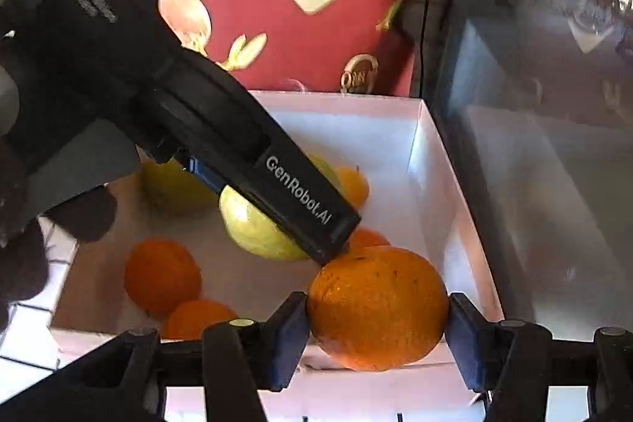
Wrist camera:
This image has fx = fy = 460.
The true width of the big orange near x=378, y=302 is 3.8 cm.
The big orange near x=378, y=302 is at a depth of 11.6 cm.
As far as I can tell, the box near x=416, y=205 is 32.8 cm from the camera.
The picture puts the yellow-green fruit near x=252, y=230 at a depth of 21.6 cm.
